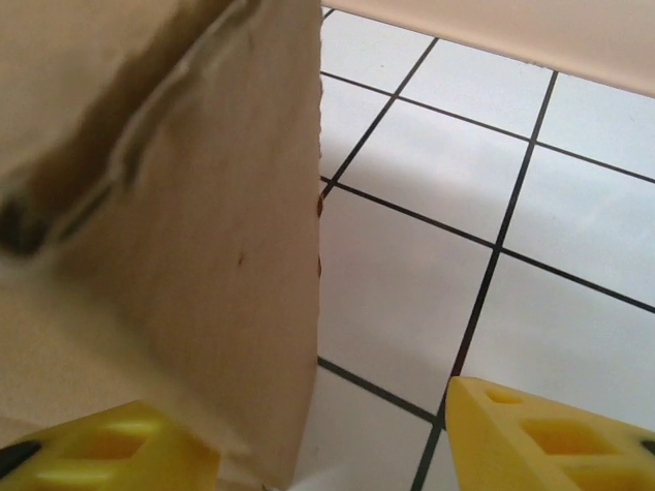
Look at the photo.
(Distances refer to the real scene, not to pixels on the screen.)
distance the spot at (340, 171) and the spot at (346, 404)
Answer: 138mm.
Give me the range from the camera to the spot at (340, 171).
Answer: 250mm.
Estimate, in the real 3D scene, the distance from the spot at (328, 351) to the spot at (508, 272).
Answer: 103mm.
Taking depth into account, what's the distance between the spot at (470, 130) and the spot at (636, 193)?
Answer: 107mm.
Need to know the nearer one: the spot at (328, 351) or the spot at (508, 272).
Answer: The spot at (328, 351).
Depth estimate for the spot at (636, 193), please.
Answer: 246mm.
